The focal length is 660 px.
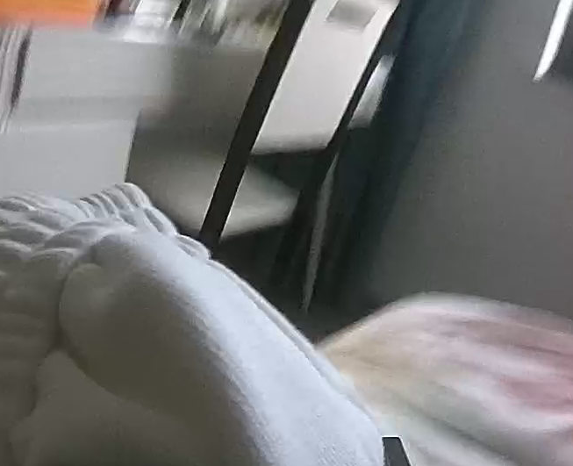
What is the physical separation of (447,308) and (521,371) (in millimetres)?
129

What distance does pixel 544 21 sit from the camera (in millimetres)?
1618

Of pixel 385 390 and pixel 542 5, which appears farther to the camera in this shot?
pixel 542 5

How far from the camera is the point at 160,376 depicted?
9.0 centimetres

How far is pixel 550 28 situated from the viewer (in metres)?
1.607

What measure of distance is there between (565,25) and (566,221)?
550 millimetres

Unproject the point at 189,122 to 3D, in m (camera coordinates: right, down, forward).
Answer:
(-0.187, -0.212, 1.236)

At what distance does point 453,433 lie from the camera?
0.450 metres

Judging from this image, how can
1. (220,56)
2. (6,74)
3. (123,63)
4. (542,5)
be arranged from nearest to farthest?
1. (6,74)
2. (123,63)
3. (220,56)
4. (542,5)

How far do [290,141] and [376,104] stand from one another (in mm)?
448

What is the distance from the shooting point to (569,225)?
160.5cm

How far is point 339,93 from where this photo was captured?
1.397 metres

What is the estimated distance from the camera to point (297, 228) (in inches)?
64.60

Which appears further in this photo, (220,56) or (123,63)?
(220,56)

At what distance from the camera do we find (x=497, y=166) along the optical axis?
1727mm

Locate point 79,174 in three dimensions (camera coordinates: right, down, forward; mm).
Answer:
(-356, -105, 1088)

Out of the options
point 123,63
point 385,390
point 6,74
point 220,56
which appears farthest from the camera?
point 220,56

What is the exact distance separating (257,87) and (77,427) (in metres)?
1.157

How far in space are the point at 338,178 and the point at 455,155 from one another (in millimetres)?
339

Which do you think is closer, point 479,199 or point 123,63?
point 123,63

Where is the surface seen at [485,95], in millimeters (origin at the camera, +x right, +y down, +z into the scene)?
(543, -389, 1735)

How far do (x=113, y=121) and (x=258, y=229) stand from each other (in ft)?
1.589

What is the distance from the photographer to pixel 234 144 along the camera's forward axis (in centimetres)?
125.6
